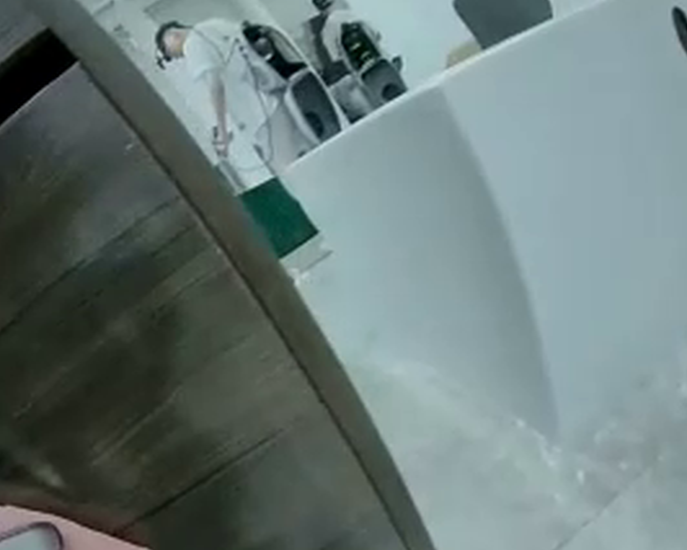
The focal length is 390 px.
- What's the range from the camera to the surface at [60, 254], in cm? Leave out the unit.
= 14.6
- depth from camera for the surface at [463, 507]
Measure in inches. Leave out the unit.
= 23.0
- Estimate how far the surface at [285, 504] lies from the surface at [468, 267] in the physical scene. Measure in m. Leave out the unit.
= 0.512
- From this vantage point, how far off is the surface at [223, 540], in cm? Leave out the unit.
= 18.4
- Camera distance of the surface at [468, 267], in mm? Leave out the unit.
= 641
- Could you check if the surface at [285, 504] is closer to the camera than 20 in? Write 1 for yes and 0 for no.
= 1
